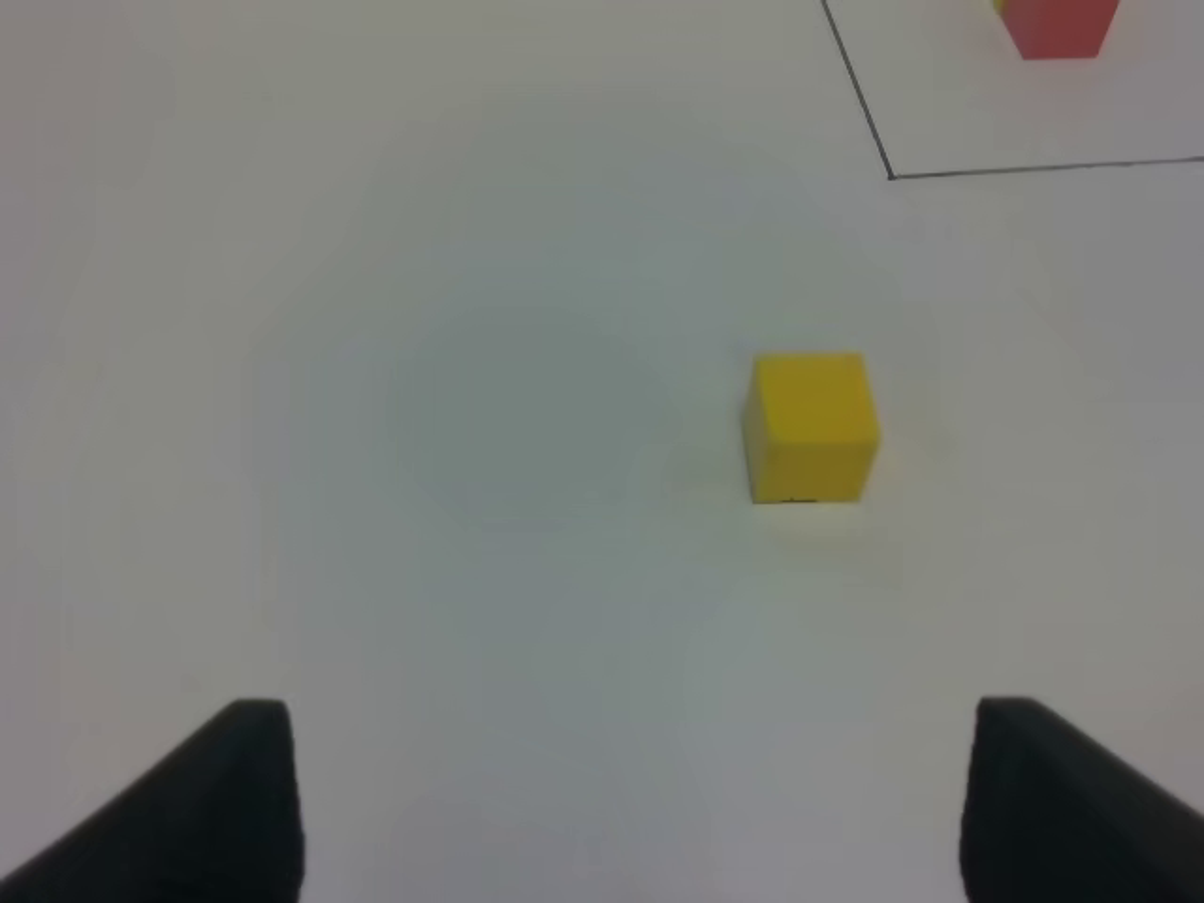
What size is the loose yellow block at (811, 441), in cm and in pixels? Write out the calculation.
True size ≈ 5.2 cm
Edges: (809, 354), (813, 501)
Size in pixels = √((813 − 809)² + (501 − 354)²) = 147 px
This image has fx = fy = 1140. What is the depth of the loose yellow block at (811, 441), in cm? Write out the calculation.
Depth = focal length × true size / size in pixels = 1140 × 5.2 / 147 = 40.3 cm
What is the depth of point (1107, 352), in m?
0.454
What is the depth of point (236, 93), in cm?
54.0
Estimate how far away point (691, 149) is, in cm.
52.1
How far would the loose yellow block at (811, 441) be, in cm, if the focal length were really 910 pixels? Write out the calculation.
Depth = focal length × true size / size in pixels = 910 × 5.2 / 147 = 32.2 cm
